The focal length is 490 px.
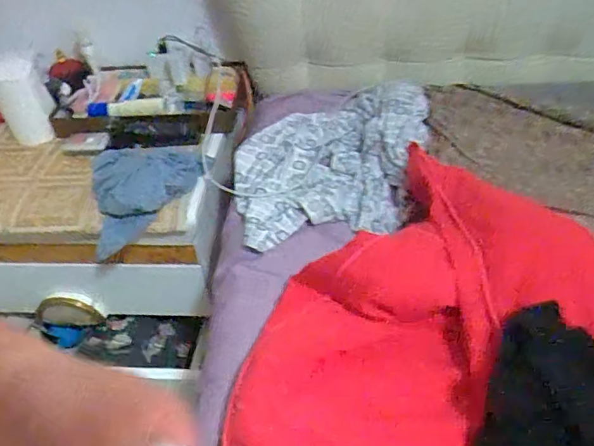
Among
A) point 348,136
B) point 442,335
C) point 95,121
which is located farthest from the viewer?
point 95,121

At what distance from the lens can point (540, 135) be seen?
738 mm

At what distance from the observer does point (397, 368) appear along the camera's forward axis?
0.521m

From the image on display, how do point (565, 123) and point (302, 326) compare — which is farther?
point (565, 123)

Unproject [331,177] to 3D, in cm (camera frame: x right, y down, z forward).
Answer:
(5.3, -6.9, 75.5)

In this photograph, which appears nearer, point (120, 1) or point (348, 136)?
point (348, 136)

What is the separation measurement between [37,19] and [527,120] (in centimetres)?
91.7

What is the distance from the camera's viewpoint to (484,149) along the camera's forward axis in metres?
0.738

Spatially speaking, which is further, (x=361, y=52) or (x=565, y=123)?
(x=361, y=52)

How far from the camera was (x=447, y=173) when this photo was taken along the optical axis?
2.148 feet

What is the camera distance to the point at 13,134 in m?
0.887

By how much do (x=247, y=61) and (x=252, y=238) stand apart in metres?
0.454

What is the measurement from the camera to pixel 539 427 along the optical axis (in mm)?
433

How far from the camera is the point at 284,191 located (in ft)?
2.395

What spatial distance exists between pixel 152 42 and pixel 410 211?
0.598 meters

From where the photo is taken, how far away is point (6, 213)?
0.768 meters

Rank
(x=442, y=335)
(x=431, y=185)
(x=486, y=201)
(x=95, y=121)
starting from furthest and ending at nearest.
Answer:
(x=95, y=121), (x=431, y=185), (x=486, y=201), (x=442, y=335)

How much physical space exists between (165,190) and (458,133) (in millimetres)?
443

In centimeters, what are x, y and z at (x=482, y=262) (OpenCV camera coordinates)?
(19.5, 4.2, 52.0)

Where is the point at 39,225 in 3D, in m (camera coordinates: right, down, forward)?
(-0.390, 0.004, 0.748)

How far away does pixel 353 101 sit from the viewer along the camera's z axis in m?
0.885

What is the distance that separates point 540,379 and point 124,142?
0.719 metres

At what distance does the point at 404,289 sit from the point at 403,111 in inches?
12.88
